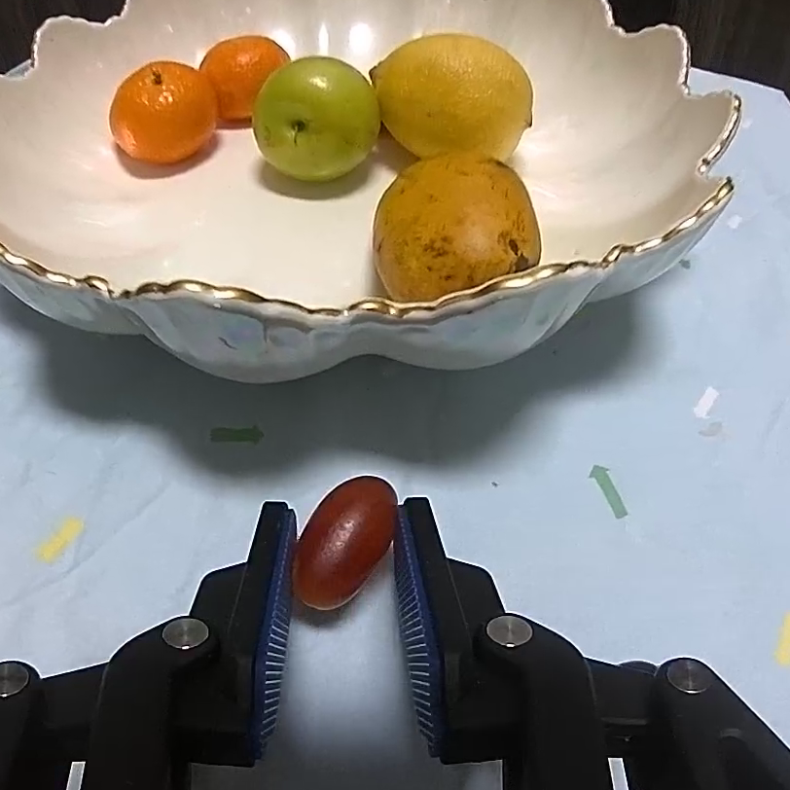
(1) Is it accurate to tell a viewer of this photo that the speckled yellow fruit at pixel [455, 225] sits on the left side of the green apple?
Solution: no
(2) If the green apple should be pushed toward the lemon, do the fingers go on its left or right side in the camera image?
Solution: left
